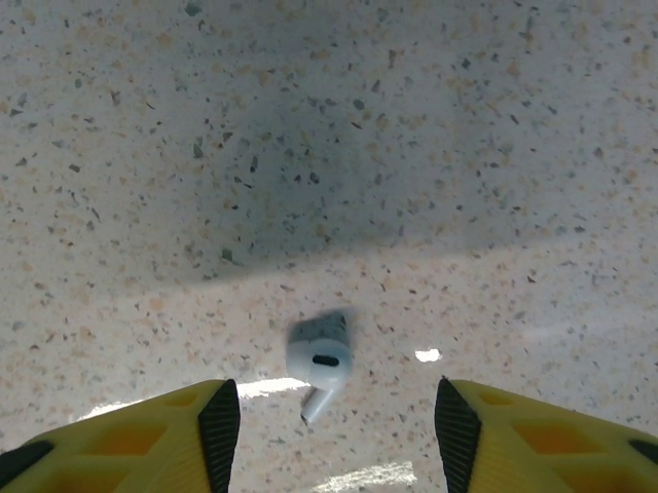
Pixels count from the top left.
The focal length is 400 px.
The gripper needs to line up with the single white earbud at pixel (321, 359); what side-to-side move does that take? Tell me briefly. I'd say 4 mm to the left.
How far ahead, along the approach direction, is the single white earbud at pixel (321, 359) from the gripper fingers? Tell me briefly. 24 mm or so.
